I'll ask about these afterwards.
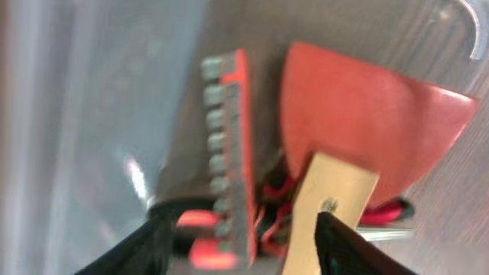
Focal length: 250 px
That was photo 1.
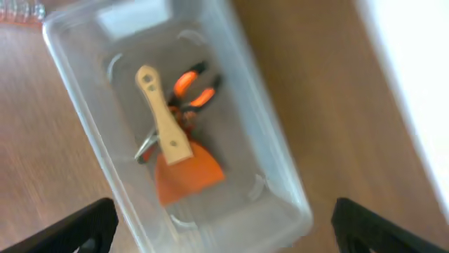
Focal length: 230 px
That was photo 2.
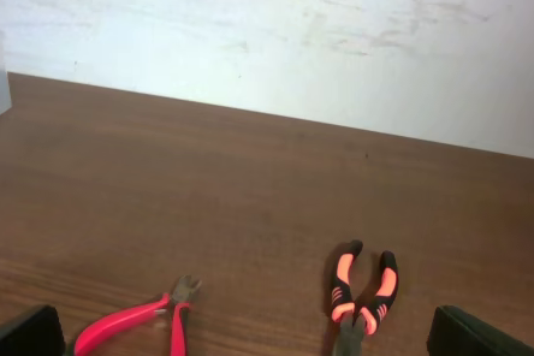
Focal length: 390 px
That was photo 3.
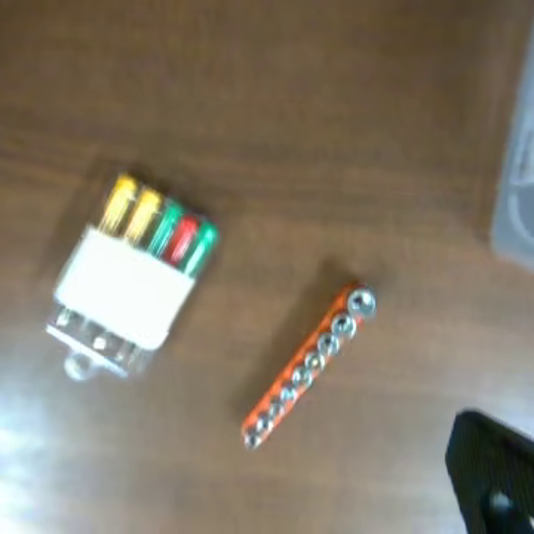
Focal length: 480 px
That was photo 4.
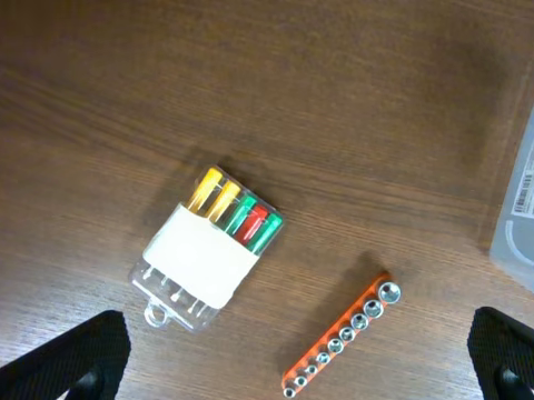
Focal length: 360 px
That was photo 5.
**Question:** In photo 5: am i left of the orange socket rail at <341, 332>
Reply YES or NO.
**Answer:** YES

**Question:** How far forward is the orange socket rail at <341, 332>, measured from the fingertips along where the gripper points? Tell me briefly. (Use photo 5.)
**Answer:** 12.7 centimetres along the approach axis.

